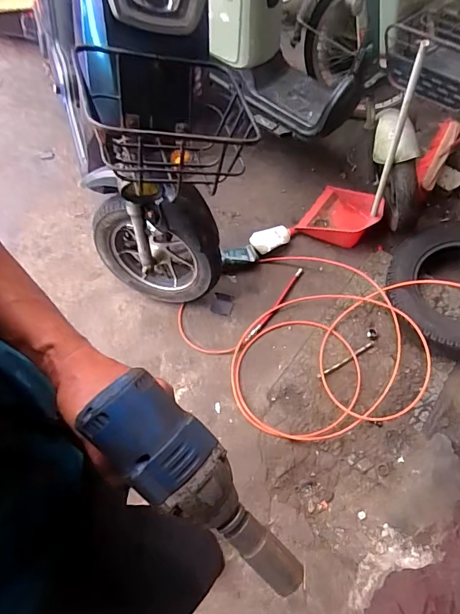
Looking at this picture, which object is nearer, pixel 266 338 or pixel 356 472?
pixel 356 472

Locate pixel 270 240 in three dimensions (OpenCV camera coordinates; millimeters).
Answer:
(170, -237, 1543)

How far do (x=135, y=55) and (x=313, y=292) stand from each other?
0.85 metres

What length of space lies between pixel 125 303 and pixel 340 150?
3.337 ft

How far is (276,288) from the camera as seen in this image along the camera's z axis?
4.839 feet

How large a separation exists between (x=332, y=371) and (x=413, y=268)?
0.62m

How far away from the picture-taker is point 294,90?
163.6 cm

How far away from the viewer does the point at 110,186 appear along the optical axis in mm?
1272

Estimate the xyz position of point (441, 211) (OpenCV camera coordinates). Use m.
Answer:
(0.789, -0.346, 1.445)

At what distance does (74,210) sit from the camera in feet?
5.82

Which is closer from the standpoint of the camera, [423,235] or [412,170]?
[412,170]

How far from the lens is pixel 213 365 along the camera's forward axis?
139.4 centimetres

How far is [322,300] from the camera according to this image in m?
1.42

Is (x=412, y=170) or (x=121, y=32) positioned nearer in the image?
(x=121, y=32)

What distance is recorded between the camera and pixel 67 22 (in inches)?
59.25

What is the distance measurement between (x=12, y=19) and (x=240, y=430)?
217.0 centimetres

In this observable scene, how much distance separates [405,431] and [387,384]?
0.15m

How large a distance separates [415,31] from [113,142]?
80.5 cm

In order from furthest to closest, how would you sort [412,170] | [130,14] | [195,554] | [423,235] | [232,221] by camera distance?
1. [232,221]
2. [423,235]
3. [412,170]
4. [130,14]
5. [195,554]

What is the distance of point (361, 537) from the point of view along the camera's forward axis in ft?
3.42

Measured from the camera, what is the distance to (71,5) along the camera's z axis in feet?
4.87

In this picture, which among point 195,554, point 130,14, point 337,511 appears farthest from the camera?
point 337,511

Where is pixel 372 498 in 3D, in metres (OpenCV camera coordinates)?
(0.413, 0.548, 1.091)
